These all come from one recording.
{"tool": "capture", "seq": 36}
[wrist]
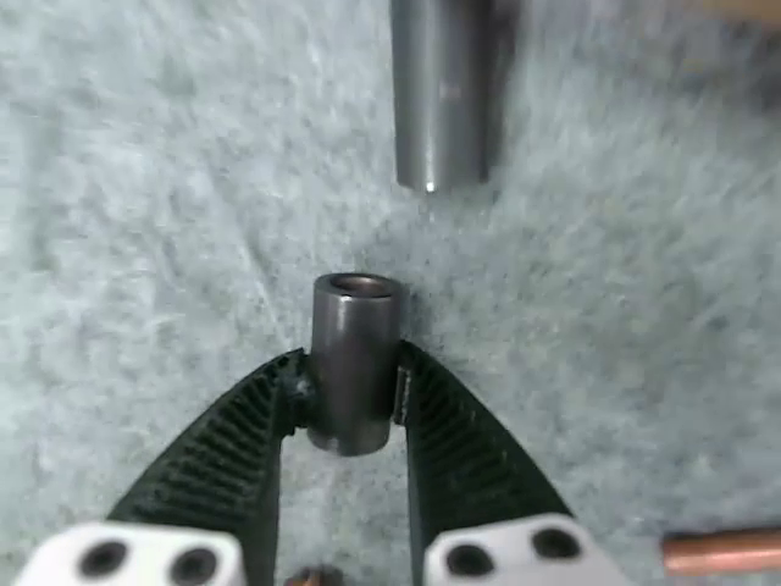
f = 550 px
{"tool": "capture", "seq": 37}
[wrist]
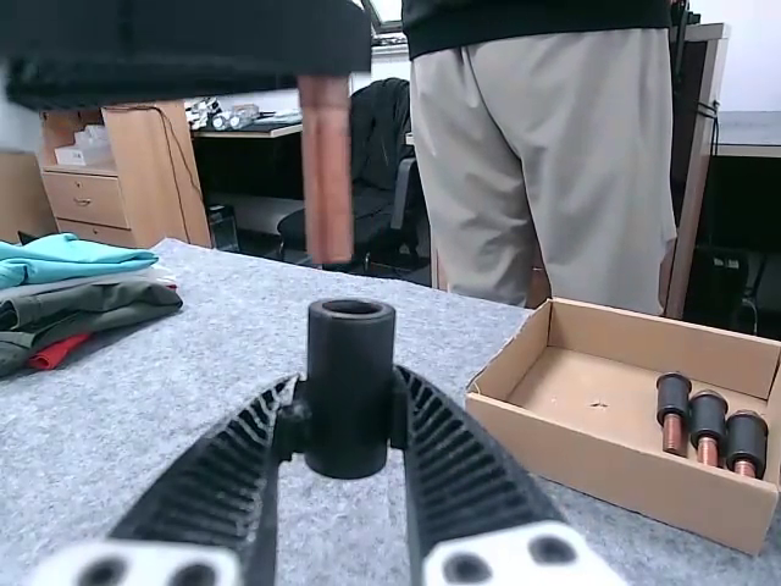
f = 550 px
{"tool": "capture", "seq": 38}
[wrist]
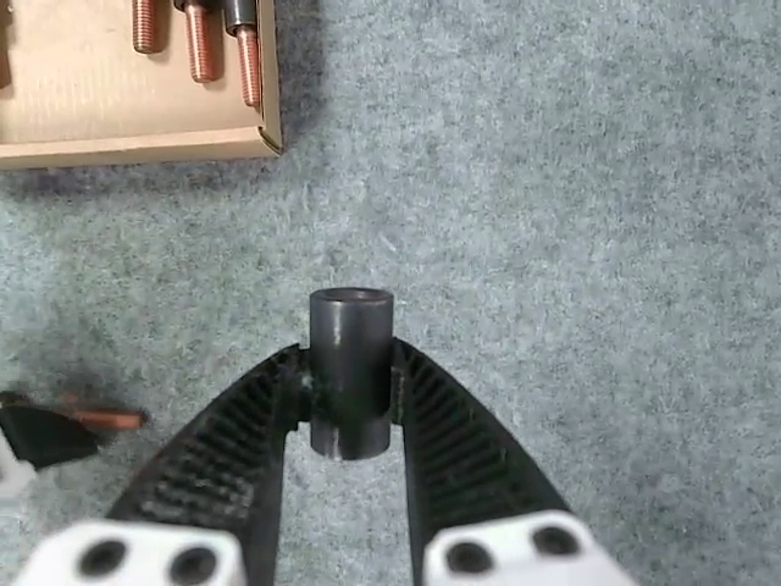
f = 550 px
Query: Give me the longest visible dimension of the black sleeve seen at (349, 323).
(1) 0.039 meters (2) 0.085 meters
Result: (1) 0.039 meters
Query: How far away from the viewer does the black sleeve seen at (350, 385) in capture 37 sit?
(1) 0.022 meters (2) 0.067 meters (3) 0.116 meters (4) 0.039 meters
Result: (3) 0.116 meters
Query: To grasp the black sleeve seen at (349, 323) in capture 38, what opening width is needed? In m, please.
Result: 0.018 meters
